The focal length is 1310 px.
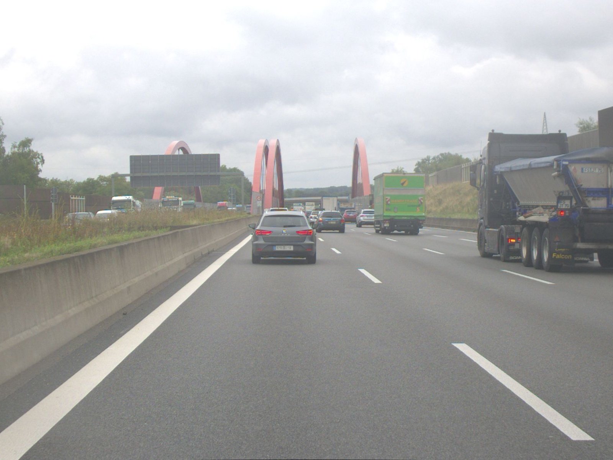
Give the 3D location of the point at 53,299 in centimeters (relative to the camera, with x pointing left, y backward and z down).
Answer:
(264, -1368, 71)

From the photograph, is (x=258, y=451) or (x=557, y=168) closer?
(x=258, y=451)

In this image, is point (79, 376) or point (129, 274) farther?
point (129, 274)

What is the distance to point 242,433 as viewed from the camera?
8.89 meters

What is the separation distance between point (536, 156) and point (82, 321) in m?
24.8

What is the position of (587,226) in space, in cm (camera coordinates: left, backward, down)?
(-640, -2997, -8)

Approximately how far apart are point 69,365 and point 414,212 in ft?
218

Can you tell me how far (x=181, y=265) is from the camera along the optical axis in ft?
92.1

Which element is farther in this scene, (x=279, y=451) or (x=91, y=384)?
(x=91, y=384)

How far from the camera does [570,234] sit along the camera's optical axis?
99.4 feet

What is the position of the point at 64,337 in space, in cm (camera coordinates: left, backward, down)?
(253, -1369, 112)

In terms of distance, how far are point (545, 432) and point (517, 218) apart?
102 feet

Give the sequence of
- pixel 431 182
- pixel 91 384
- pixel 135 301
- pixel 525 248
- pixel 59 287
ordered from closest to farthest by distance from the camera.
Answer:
pixel 91 384
pixel 59 287
pixel 135 301
pixel 525 248
pixel 431 182

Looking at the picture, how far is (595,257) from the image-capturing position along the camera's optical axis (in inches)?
1183

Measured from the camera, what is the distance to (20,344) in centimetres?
1170

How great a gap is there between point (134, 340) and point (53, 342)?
1945 millimetres

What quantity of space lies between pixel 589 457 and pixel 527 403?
2.14 meters

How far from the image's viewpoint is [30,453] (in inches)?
318

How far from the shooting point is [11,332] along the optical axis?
1159 cm

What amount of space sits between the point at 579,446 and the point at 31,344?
18.5 feet

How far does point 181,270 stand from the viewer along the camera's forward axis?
28052 millimetres

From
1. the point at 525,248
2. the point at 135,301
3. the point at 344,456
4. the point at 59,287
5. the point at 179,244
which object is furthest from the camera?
the point at 525,248

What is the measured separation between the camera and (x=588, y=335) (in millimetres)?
15636
